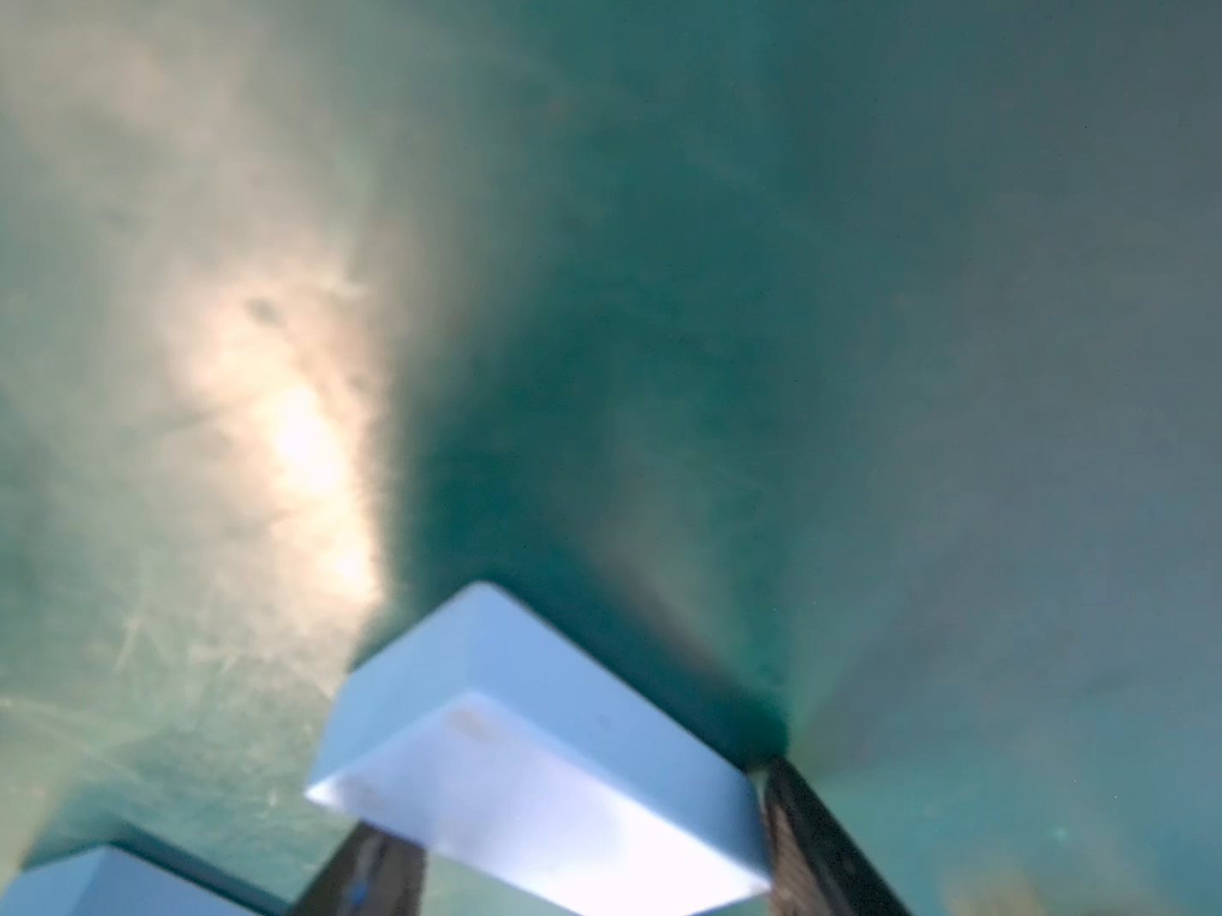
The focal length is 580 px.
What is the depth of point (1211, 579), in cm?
6.6
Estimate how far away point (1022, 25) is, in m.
0.037
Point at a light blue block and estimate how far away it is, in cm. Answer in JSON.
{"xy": [491, 748], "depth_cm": 6.1}
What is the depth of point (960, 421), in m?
0.054
